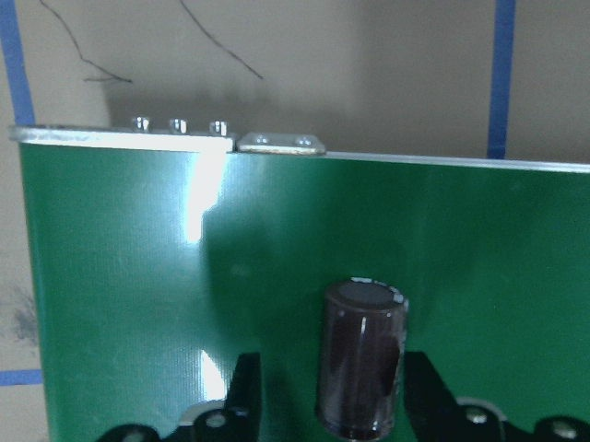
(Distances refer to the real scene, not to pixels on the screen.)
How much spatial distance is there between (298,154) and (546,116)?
0.148 metres

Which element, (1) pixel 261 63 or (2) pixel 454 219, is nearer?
(2) pixel 454 219

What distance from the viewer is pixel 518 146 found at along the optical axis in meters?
0.224

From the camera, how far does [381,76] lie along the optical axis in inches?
8.47

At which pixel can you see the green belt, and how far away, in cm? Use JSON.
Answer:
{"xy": [120, 259], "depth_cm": 16.2}

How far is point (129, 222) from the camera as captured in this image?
0.159 metres

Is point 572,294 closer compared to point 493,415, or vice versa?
point 493,415

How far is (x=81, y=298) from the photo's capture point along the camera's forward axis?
0.543 feet

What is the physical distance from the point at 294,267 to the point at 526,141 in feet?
0.484

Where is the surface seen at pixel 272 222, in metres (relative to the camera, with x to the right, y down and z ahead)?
(-0.010, 0.001, 0.161)

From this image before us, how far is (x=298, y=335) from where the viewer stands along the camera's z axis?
17.2cm

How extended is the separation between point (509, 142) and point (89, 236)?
0.205 m

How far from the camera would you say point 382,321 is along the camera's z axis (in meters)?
0.142

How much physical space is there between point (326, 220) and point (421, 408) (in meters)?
0.071

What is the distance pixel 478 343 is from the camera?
175 mm

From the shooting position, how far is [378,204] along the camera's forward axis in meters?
0.161

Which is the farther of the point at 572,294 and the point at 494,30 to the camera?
the point at 494,30

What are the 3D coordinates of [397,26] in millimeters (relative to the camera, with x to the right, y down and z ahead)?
(49, -96, 210)

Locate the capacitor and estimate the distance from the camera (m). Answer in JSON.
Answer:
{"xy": [361, 361], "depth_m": 0.145}
